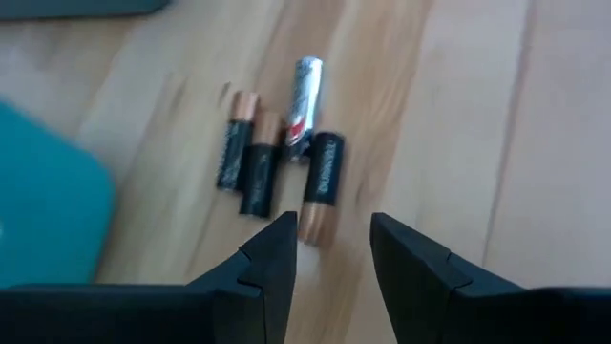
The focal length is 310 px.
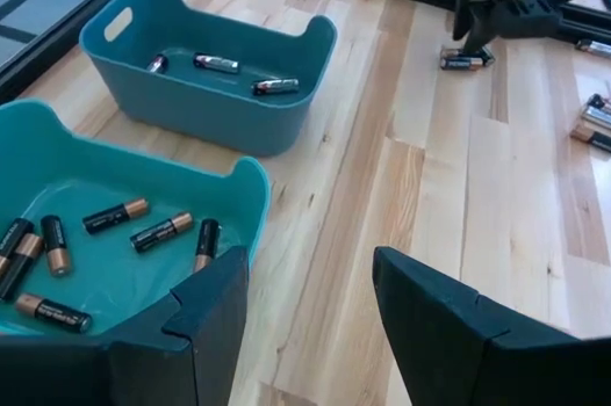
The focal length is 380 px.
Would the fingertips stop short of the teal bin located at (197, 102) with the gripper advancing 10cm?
Yes

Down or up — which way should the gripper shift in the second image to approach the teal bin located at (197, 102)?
Up

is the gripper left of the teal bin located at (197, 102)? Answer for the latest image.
No

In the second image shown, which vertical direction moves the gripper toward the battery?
Up

